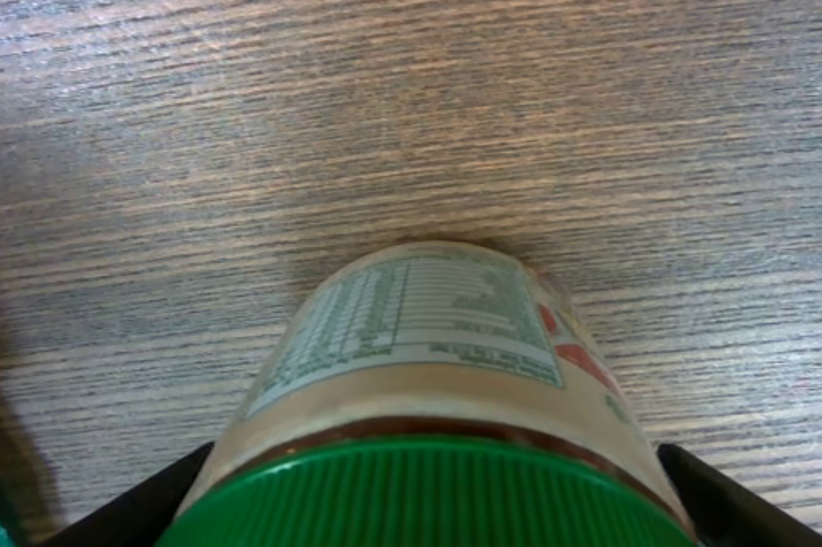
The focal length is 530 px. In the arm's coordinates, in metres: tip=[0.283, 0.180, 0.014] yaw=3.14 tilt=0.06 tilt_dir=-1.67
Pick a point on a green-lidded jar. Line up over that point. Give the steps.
Green-lidded jar: at (414, 350)
Where the gripper would land: (441, 387)
Gap right in the picture ≈ -0.003 m
Gap up in the picture ≈ 0.035 m
Picture right, in the arm's axes = (cos(yaw), sin(yaw)) = (cos(3.14), sin(3.14)) = (-1.000, 0.002)
Picture up, in the arm's axes = (-sin(yaw), cos(yaw)) = (-0.002, -1.000)
Move = gap right · picture right + gap up · picture up = -0.003 · (-1.000, 0.002) + 0.035 · (-0.002, -1.000) = (0.003, -0.035) m
Target = tip + move = (0.283, 0.180) + (0.003, -0.035) = (0.286, 0.145) m
Length of the move = √(0.003² + (-0.035)²) = 0.035 m
Already lined up (within 0.02 m)? 0.035 ≥ 0.02, so no
